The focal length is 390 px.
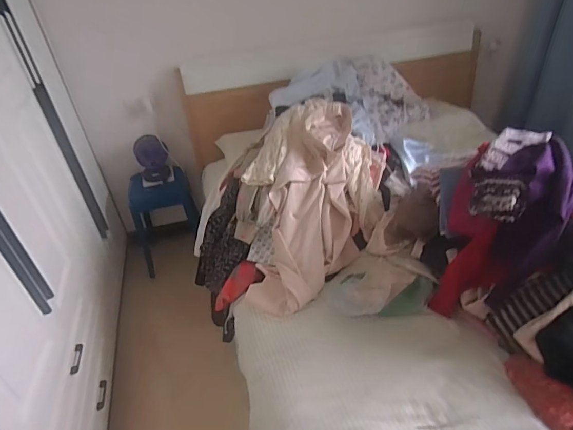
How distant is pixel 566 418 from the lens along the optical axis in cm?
82.1

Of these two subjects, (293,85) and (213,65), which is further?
(213,65)

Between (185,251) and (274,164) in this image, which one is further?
(185,251)

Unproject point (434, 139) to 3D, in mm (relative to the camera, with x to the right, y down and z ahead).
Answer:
(708, -358, 1869)

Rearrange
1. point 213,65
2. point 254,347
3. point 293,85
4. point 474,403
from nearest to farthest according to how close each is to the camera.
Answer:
1. point 474,403
2. point 254,347
3. point 293,85
4. point 213,65

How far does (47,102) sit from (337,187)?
1163mm

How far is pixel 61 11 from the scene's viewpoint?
188.1cm

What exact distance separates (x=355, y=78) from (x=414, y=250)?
937 mm

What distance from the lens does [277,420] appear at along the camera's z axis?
3.067 ft

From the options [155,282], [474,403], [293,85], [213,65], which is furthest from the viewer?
[213,65]

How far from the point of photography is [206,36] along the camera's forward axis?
2.284m

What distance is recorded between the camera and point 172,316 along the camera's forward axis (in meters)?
2.129

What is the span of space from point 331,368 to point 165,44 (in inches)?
77.86

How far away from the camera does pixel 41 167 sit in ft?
4.617

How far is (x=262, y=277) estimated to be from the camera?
127.9 cm

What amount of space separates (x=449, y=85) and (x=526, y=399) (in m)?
1.811

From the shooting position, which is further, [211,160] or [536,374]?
[211,160]

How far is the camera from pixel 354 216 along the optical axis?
1400 mm

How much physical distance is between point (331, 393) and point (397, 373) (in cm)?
17.0

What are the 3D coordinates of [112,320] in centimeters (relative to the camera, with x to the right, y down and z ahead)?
(-76.2, 46.5, 174.1)

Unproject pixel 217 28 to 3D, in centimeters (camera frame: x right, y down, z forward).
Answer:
(-39.3, -107.2, 231.7)

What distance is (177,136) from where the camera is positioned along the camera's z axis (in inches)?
80.12

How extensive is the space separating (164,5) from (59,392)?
1.885m
